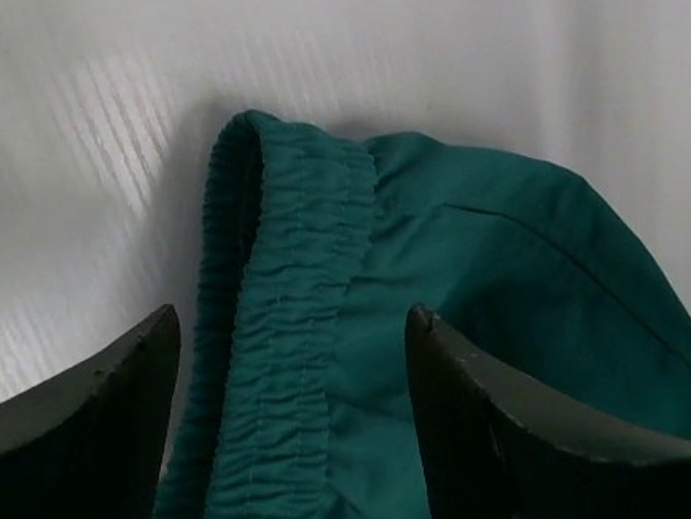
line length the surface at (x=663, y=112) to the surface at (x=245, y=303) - 35.3 centimetres
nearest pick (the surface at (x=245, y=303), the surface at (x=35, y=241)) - the surface at (x=35, y=241)
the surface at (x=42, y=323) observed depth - 18.6 centimetres
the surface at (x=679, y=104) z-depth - 44.5 centimetres
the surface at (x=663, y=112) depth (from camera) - 43.3 centimetres
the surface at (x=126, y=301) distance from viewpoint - 20.3 centimetres
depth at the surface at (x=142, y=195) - 19.9 centimetres
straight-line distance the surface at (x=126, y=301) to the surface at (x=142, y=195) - 3.6 centimetres
